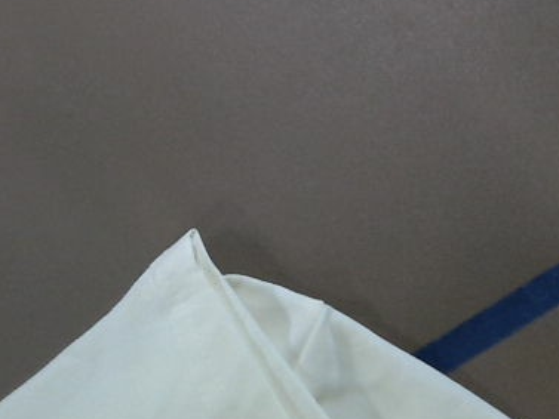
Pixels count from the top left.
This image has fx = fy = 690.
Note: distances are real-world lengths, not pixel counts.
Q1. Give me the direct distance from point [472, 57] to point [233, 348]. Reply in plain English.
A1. Measured in 3D, the distance from point [472, 57] to point [233, 348] is 12.1 centimeters.

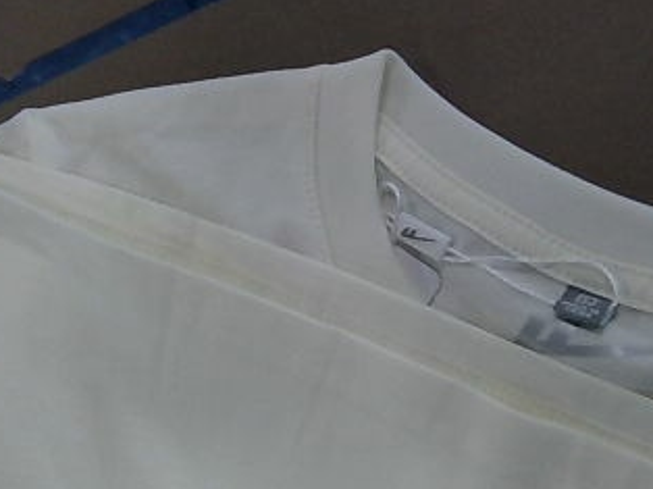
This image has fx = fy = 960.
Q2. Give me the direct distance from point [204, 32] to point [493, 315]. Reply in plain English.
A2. Measured in 3D, the distance from point [204, 32] to point [493, 315] is 13.7 centimeters.

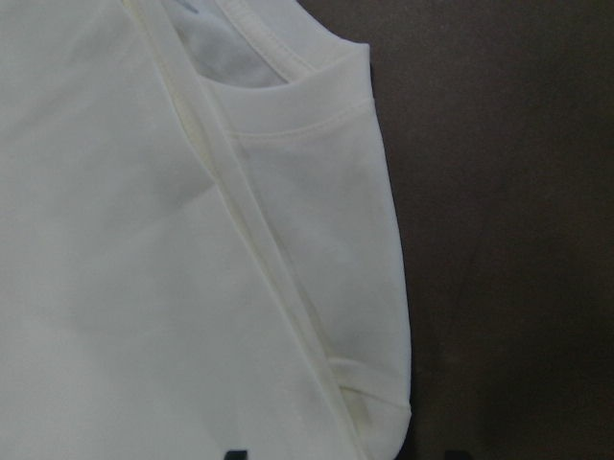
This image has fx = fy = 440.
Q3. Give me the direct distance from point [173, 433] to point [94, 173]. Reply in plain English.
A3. Measured in 3D, the distance from point [173, 433] to point [94, 173] is 12.5 centimeters.

